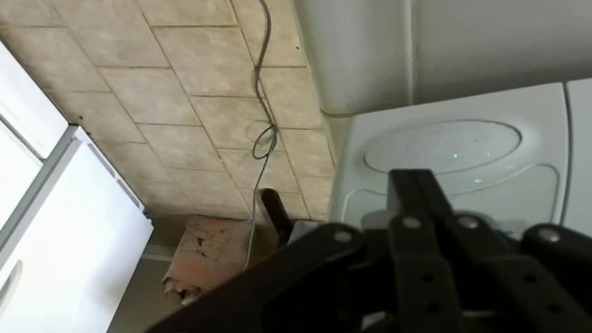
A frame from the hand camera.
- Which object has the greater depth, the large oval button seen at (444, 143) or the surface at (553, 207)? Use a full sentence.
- Between the large oval button seen at (444, 143) and the surface at (553, 207), the more distant from the lens is the large oval button seen at (444, 143).
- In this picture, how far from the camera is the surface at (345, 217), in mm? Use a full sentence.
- The surface at (345, 217) lies at roughly 204 millimeters from the camera.
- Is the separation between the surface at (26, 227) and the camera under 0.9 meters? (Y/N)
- N
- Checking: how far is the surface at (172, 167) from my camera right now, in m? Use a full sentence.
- In this image, the depth of the surface at (172, 167) is roughly 2.325 meters.
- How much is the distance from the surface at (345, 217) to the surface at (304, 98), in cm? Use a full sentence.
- Between the surface at (345, 217) and the surface at (304, 98), the distance is 152.1 centimeters.
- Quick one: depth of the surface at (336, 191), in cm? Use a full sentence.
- The camera sees the surface at (336, 191) at a depth of 21.5 centimeters.
